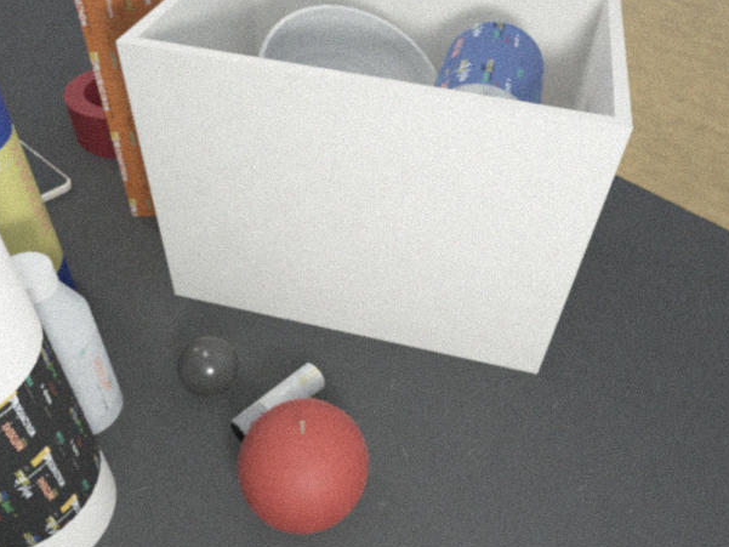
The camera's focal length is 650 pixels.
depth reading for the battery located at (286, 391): 17.9 in
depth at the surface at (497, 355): 19.5 in
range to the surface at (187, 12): 17.5 in
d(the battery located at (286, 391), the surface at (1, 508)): 7.3 in
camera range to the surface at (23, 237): 17.9 in
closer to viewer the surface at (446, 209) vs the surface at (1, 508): The surface at (1, 508)
